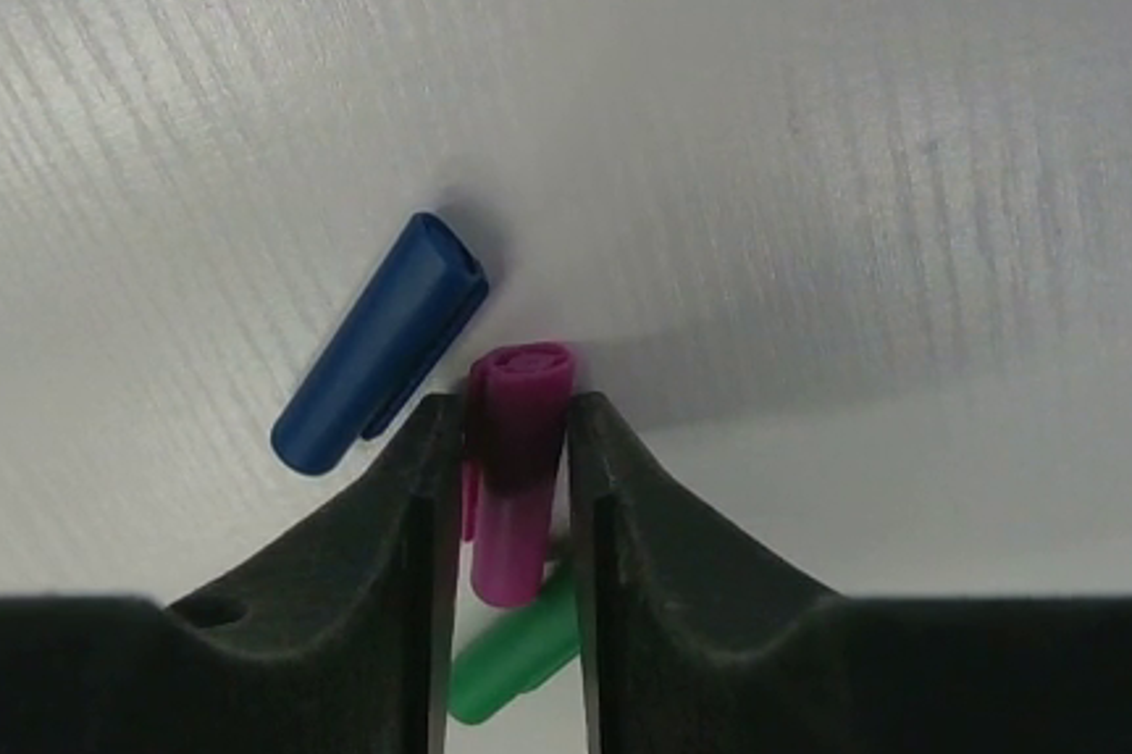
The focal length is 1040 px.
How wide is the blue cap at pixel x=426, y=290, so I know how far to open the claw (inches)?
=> 0.6
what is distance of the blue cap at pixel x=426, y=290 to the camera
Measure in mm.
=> 133
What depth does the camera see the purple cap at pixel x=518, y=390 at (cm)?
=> 13.8
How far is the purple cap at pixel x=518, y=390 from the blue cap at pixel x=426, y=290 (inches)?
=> 0.7
